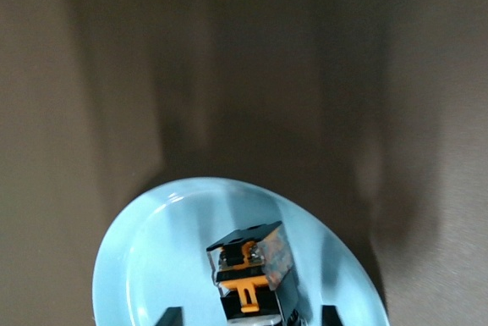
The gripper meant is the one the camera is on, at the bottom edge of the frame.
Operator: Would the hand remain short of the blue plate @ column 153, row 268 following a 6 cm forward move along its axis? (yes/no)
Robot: no
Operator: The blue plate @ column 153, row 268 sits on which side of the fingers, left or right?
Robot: left
